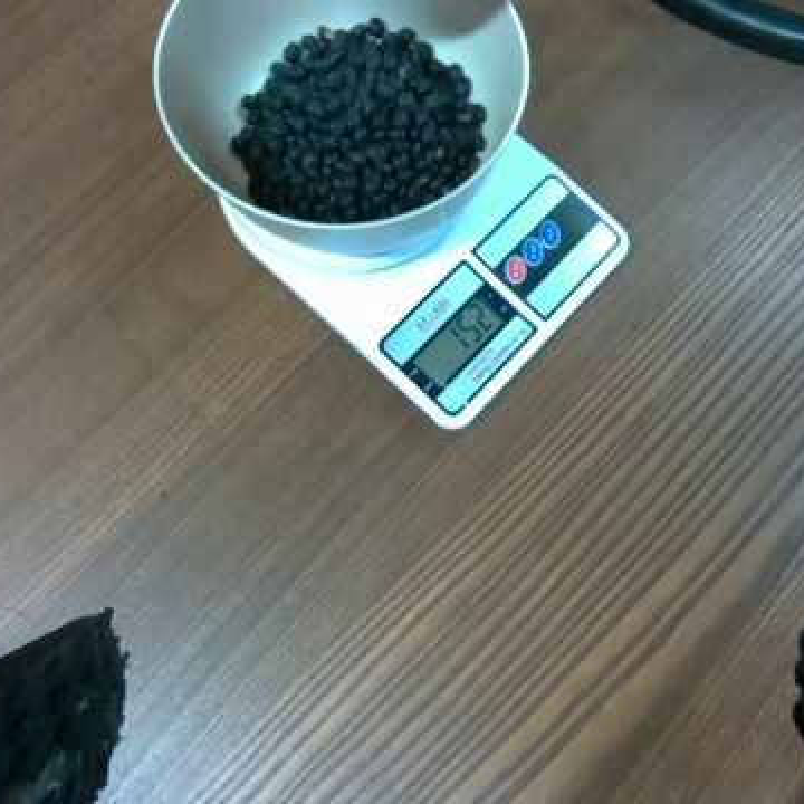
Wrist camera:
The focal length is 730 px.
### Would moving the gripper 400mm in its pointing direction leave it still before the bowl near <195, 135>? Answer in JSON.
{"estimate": false}

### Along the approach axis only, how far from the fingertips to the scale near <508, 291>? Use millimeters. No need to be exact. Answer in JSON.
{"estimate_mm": 305}

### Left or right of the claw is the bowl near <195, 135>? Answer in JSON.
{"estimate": "left"}

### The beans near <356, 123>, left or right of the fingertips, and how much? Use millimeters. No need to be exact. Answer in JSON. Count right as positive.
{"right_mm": -60}

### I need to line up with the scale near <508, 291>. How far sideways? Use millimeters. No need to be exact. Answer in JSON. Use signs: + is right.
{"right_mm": 17}

